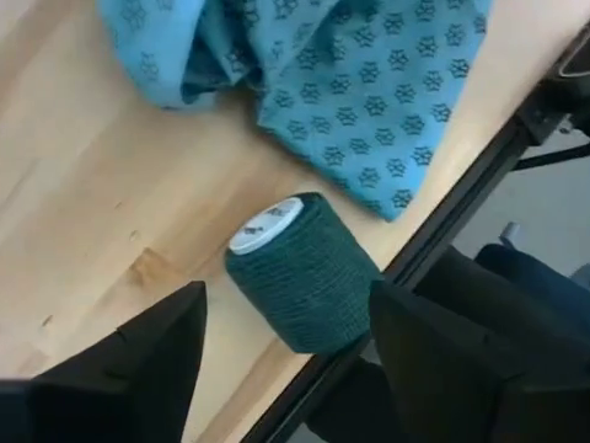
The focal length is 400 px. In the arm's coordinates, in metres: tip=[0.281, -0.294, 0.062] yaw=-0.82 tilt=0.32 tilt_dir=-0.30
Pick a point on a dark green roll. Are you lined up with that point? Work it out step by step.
Dark green roll: at (304, 271)
Spot straight below the gripper: (257, 260)
Gap right in the picture ≈ 0.016 m
Gap up in the picture ≈ -0.004 m
Picture right, in the arm's axes = (cos(yaw), sin(yaw)) = (cos(-0.82), sin(-0.82)) = (0.682, -0.731)
Picture up, in the arm's axes = (-sin(yaw), cos(yaw)) = (0.731, 0.682)
Move = gap right · picture right + gap up · picture up = 0.016 · (0.682, -0.731) + (-0.004) · (0.731, 0.682) = (0.008, -0.014) m
Goal = tip + move = (0.281, -0.294) + (0.008, -0.014) = (0.289, -0.308) m
Length of the move = √(0.008² + (-0.014)²) = 0.016 m
Lined up (within 0.02 m)? 0.016 < 0.02, so yes
